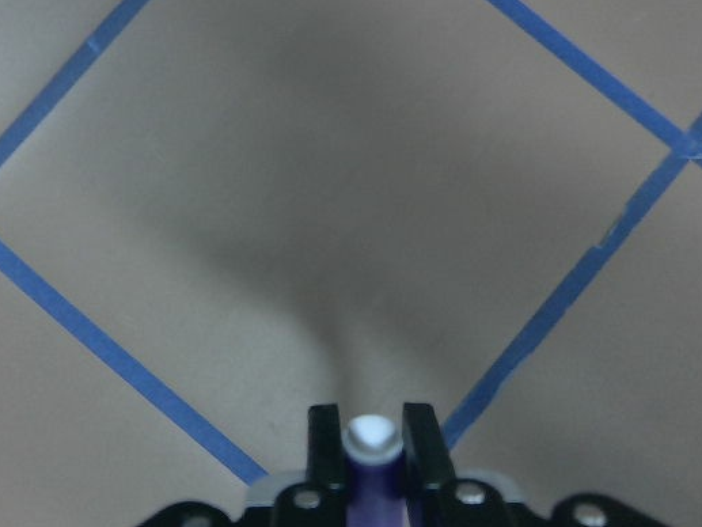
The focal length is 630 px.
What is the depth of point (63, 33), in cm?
29.4
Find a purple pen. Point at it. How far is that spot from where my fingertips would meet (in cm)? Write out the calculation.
Where the fingertips would meet: at (370, 444), depth ~ 16.0 cm
Purple pen: at (370, 439), depth ~ 13.8 cm
Ahead = object depth - fingertip depth = 13.8 - 16.0 = -2.2 cm
Right of the fingertips ~ -0.2 cm
Down from the fingertips ~ -0.9 cm
Straight-line distance = sqrt(ahead**2 + right**2 + down**2) = sqrt((-2.2)**2 + (-0.2)**2 + (-0.9)**2) = 2.4 cm
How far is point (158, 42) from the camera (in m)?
0.293
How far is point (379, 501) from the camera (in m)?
0.123
